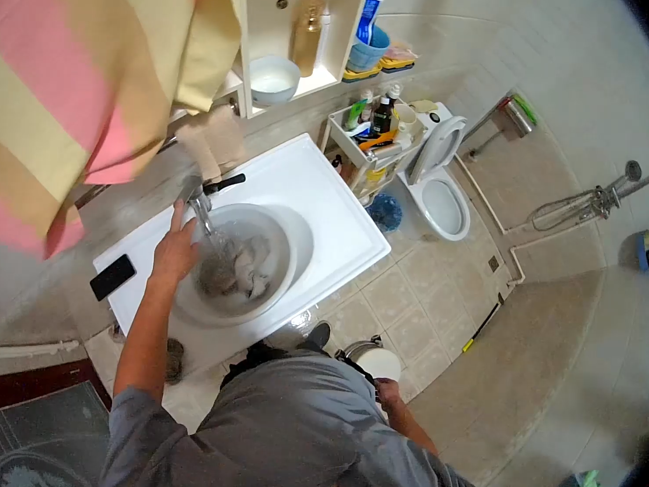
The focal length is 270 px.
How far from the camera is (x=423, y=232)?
1884mm

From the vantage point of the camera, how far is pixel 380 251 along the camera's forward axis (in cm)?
78.8

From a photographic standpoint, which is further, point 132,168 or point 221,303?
point 221,303

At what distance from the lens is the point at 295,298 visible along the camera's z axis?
71.4 cm

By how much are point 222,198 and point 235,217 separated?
0.230ft

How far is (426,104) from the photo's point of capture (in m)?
1.116

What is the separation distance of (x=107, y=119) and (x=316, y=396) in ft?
1.576

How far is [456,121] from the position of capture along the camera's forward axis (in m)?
1.079

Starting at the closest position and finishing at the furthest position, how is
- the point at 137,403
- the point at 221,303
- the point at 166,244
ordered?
the point at 137,403 → the point at 166,244 → the point at 221,303

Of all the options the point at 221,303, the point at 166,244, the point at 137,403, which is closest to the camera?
the point at 137,403

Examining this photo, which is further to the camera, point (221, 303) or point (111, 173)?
point (221, 303)

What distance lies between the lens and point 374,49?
0.421 metres

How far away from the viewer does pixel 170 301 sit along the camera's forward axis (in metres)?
0.383

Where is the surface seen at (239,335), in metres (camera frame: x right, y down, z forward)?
(-0.222, 0.248, 0.661)

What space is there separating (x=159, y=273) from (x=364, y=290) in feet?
4.434

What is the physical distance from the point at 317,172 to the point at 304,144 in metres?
0.109

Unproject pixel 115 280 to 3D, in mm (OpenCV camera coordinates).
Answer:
(-614, 114, 615)

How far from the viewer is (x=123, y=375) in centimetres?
28.3

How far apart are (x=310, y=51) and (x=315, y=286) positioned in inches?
22.74

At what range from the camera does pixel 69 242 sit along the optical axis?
299mm

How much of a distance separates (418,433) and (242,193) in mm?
764

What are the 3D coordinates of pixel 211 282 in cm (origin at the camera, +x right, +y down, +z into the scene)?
(-31.7, 11.2, 71.0)
